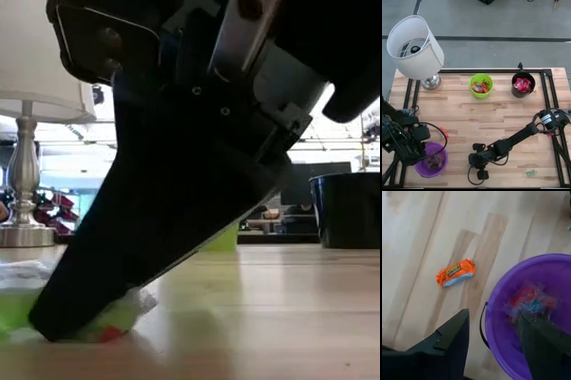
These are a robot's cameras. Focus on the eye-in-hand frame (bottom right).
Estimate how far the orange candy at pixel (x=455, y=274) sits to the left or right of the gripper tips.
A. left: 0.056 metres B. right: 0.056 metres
A. left: 0.056 metres
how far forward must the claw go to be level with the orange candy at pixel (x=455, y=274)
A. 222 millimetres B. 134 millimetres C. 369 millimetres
A. 222 millimetres
